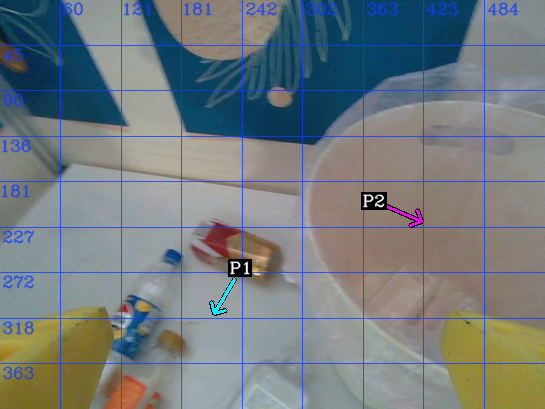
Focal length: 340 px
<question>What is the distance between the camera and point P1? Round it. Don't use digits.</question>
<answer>Fifty-three centimetres.</answer>
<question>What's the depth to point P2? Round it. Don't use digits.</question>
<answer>Forty-four centimetres.</answer>
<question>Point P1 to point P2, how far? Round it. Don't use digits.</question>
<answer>Thirty-four centimetres.</answer>
